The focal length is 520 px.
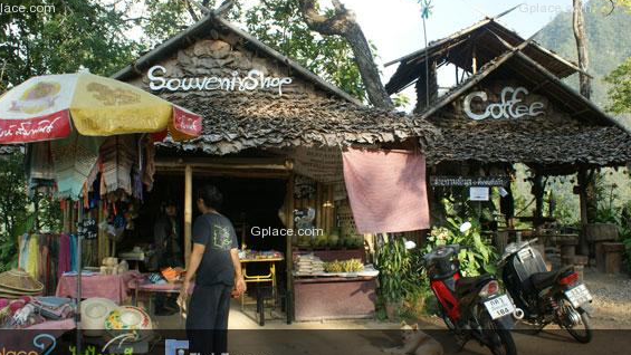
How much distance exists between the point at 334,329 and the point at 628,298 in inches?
223

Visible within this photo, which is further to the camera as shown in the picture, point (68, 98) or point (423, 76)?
point (423, 76)

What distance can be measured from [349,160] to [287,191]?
1.41m

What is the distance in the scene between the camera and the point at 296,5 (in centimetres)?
1909

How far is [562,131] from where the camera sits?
12672 mm

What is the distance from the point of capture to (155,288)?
21.0 ft

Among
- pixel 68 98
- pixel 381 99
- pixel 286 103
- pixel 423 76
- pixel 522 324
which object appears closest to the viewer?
pixel 68 98

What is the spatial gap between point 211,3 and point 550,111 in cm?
1378

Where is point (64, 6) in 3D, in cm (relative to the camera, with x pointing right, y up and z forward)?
(-684, 467, 1426)

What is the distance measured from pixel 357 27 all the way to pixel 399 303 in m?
9.56

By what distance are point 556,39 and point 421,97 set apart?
65.4m

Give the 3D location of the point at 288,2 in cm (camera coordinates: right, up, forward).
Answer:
(-99, 646, 1915)

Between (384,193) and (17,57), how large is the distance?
1266 cm

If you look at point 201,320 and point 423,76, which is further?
point 423,76

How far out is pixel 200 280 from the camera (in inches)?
189

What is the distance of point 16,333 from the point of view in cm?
488

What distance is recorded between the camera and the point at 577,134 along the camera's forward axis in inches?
486

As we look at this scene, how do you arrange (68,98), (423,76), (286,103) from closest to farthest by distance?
(68,98) < (286,103) < (423,76)

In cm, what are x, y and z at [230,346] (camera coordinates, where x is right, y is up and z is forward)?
(-104, -207, 641)

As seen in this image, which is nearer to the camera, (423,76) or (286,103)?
(286,103)

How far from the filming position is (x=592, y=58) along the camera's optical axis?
62883 mm

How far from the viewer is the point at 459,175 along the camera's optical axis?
11.2 metres

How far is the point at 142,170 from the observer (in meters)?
6.08
